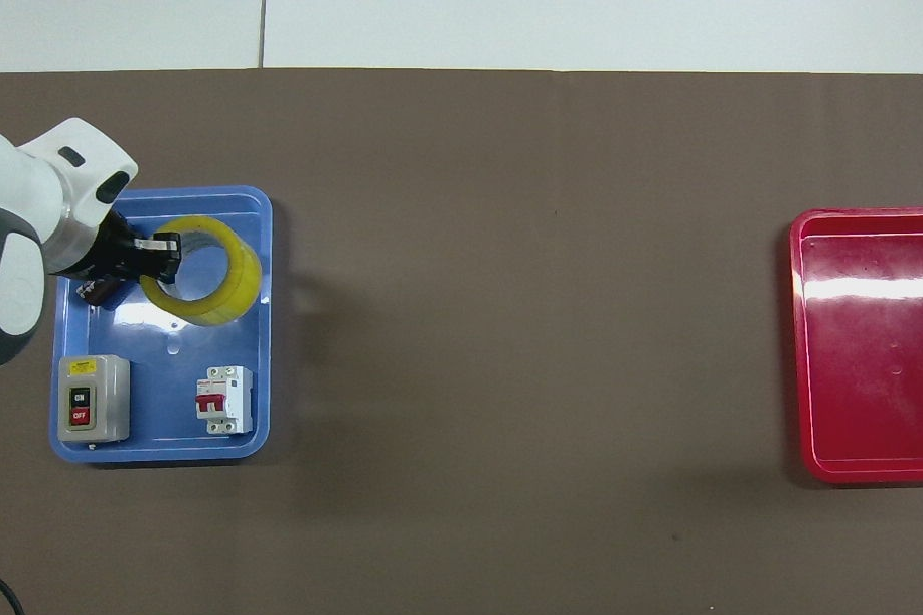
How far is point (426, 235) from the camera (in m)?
0.88
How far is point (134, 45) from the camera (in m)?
0.91
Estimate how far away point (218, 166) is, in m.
0.88
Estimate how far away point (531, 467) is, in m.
0.84
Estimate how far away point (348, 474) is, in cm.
84.3
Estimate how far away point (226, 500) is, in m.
0.84
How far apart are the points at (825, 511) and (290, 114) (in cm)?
83.9
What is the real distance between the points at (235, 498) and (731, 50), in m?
0.85
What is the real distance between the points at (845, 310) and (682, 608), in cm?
41.7
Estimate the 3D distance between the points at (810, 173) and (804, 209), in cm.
4.9
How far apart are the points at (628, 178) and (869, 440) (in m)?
0.44
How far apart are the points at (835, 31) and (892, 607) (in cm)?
73.7
